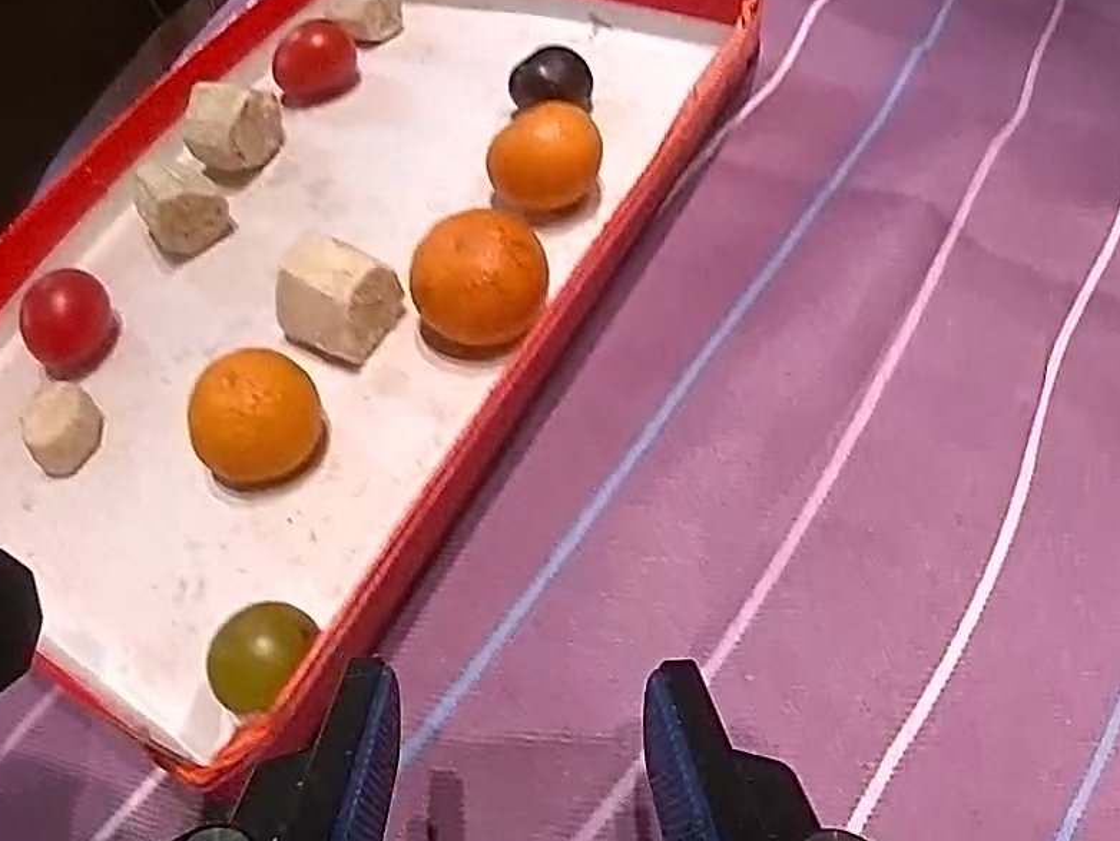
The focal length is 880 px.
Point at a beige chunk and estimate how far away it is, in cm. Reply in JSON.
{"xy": [340, 297], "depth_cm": 22.1}
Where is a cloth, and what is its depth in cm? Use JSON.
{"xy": [1119, 426], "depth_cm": 18.8}
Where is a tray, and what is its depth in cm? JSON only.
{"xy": [141, 555], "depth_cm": 21.7}
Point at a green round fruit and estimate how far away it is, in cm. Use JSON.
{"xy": [259, 645], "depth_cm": 17.5}
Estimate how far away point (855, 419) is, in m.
0.203
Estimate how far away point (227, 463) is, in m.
0.208
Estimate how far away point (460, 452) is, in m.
0.185
